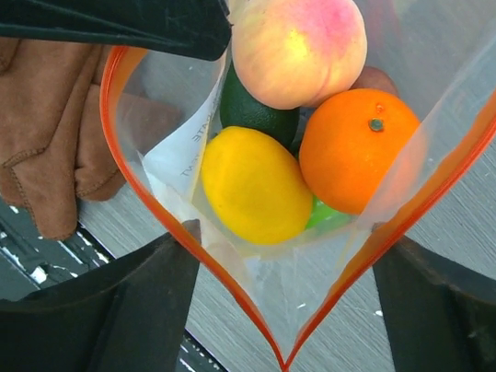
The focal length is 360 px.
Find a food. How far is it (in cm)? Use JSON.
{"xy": [299, 46], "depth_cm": 19.3}
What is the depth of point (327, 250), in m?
0.346
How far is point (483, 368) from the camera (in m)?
0.065
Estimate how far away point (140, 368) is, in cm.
9.0
